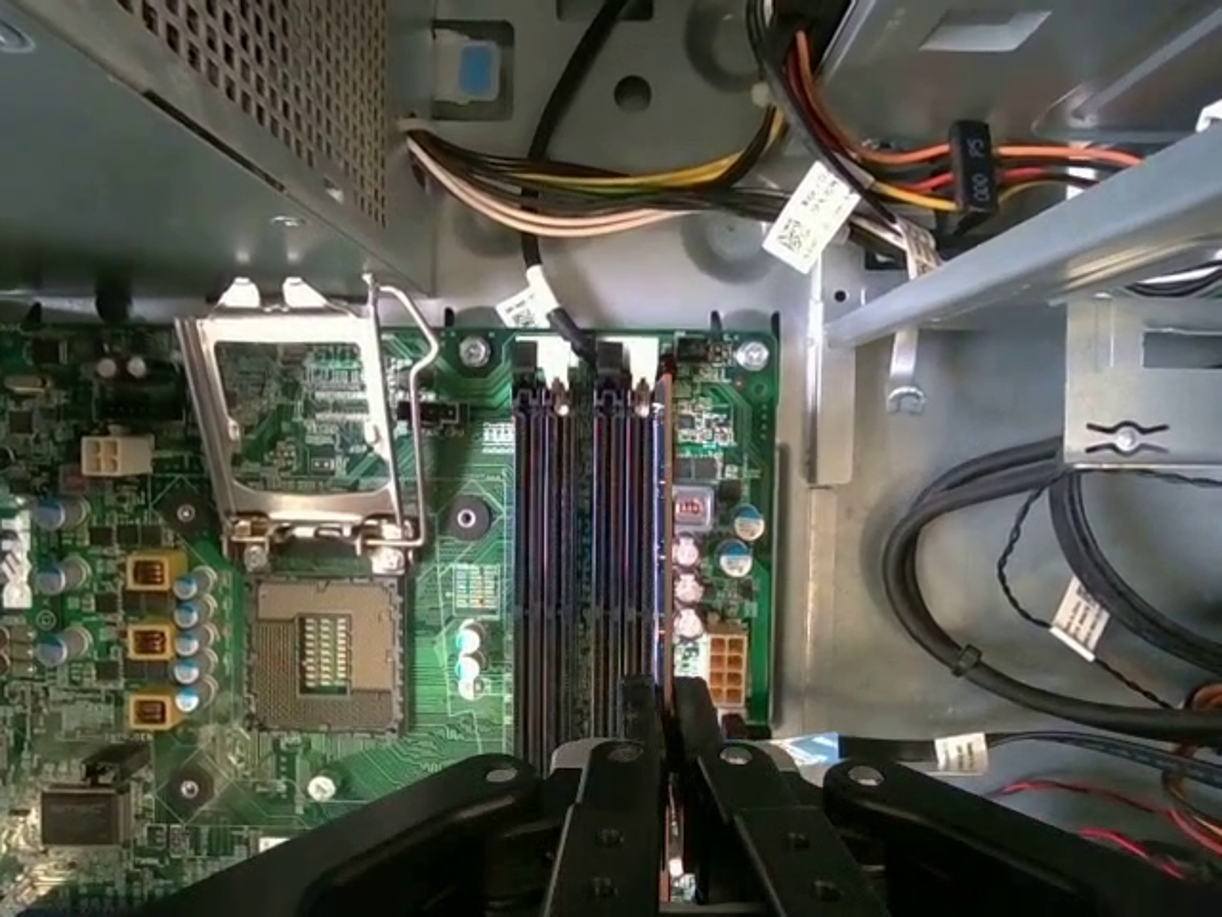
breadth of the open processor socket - 40 millimeters
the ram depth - 189 millimeters
